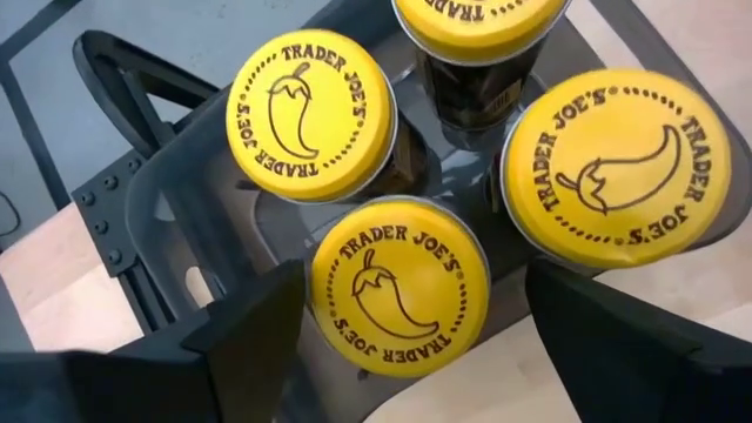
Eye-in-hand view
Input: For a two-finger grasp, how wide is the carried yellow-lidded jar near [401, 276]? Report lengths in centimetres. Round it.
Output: ~5cm
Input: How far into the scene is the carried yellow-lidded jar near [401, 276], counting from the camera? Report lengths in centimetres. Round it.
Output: ~9cm
